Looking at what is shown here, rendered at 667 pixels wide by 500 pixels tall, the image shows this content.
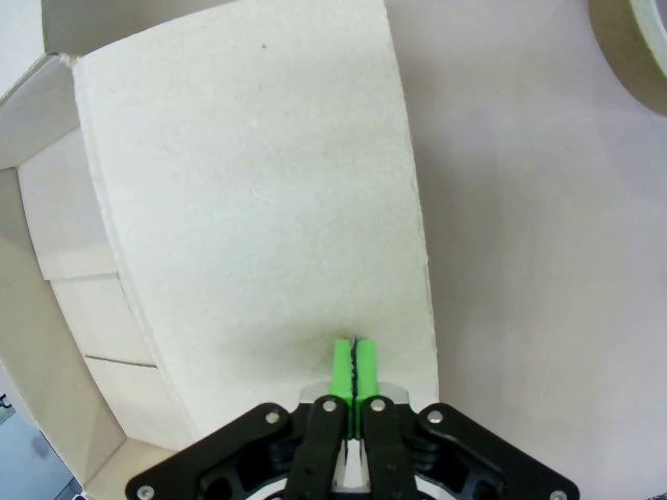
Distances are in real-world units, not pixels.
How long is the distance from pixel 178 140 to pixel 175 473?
0.323ft

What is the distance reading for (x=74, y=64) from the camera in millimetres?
118

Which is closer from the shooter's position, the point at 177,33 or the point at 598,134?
the point at 177,33

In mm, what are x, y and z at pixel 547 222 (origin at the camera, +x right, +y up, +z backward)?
(122, 21, -187)

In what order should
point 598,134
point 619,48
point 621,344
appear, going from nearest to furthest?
point 619,48
point 598,134
point 621,344

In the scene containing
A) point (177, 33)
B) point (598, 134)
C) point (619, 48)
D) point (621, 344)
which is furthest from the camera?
point (621, 344)

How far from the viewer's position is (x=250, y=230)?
0.12m

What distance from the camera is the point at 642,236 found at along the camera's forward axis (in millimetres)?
172

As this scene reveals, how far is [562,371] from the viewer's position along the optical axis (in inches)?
8.48

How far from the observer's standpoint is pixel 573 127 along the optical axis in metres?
0.16

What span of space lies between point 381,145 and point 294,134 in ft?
0.09

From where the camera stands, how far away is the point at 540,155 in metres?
0.17

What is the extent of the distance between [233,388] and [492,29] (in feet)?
0.71

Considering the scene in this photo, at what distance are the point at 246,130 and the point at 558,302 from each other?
202mm

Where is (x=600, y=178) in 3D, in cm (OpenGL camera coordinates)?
(15.1, 4.6, -16.9)

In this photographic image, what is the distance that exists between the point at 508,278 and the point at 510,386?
0.08 m

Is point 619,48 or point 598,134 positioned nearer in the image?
point 619,48

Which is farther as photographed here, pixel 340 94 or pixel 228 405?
pixel 228 405

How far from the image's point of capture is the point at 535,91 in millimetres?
164

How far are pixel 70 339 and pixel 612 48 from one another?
20.32 inches

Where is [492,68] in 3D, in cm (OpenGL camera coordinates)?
(8.3, 10.1, -16.5)

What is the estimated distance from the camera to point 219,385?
14.5 cm

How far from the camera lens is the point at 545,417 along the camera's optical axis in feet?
0.76
